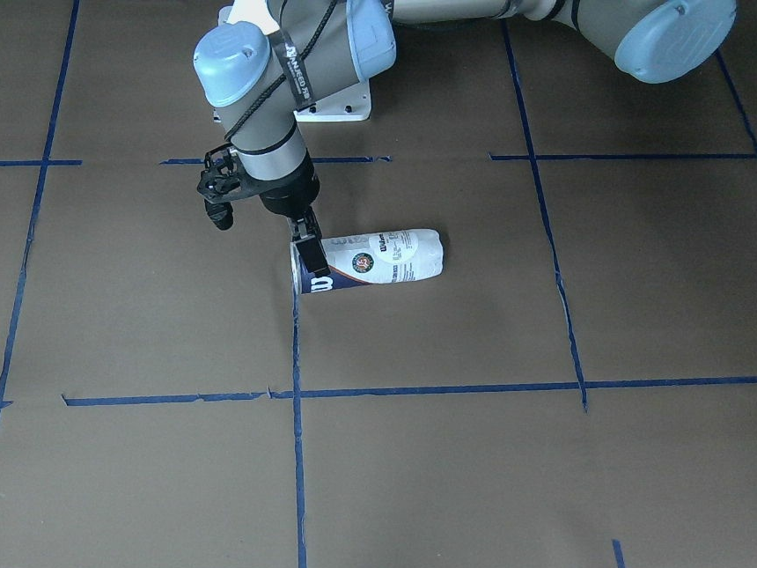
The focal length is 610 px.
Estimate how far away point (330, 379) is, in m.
0.845
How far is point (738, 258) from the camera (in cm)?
96.3
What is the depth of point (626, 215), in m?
0.977
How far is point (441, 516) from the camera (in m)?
0.775
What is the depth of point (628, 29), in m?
0.682
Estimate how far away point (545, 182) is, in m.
1.005
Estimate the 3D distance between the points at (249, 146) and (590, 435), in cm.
58.4
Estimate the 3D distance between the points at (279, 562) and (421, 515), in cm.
18.7
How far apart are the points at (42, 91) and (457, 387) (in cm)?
84.0
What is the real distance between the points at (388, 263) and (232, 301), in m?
0.233
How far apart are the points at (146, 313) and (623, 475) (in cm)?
69.4
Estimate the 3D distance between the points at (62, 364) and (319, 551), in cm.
43.0
